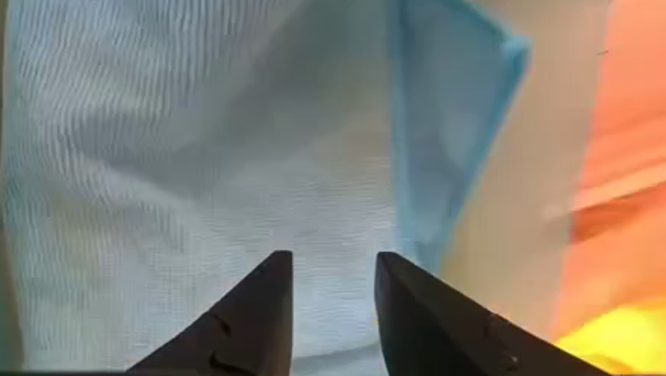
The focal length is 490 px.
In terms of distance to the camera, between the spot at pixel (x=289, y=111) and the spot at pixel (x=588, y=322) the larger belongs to the spot at pixel (x=588, y=322).
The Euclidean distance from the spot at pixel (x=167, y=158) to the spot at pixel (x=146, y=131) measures 12 mm.
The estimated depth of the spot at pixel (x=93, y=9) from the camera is 141 mm.
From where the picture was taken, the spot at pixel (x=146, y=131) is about 154 mm away.
